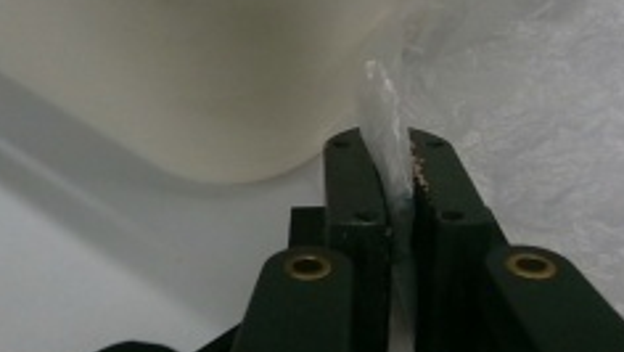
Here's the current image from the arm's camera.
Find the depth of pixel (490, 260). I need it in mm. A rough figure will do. I'd estimate 75 mm.
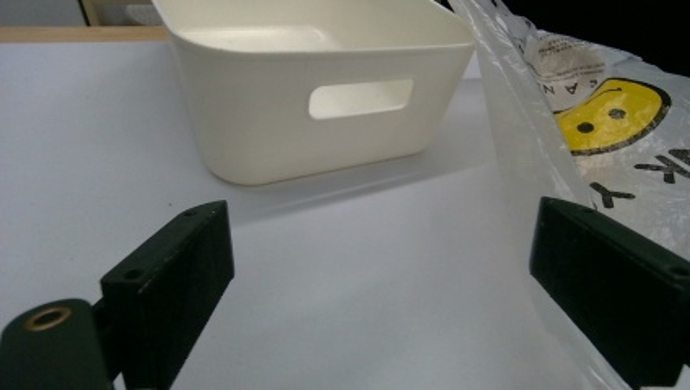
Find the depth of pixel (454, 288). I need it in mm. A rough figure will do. I'd estimate 202 mm.
